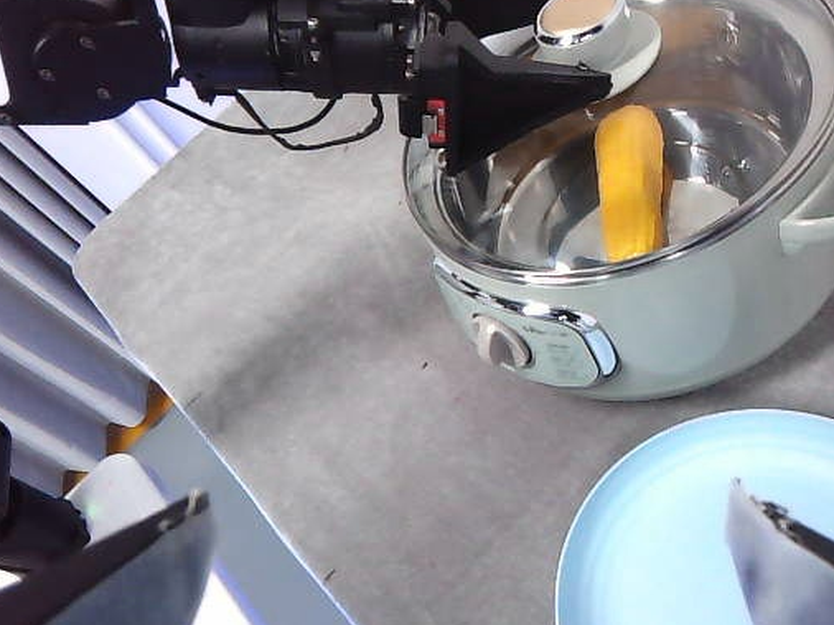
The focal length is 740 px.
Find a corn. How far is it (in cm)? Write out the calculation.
Position in the image: (632, 132)
Edge pixels: (599, 183), (663, 183)
Span in pixels = 663 - 599 = 64 px
True span ≈ 3.9 cm
Distance from the camera = focal length × true span / span in pixels = 740 × 3.9 / 64 = 45.1 cm
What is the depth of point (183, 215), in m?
0.765
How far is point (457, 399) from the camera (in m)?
0.510
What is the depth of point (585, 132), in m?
0.500
